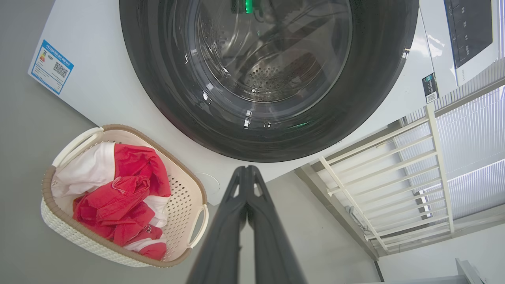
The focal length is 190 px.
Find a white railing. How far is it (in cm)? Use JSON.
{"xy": [395, 178], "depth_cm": 174.2}
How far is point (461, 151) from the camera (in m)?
1.59
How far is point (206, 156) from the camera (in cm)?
51.9
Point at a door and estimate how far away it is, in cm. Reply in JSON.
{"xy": [378, 98], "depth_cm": 34.9}
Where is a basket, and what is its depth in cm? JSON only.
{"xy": [185, 189], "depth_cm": 50.4}
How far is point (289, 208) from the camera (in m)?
1.21
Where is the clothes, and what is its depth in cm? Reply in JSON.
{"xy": [118, 194], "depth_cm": 33.6}
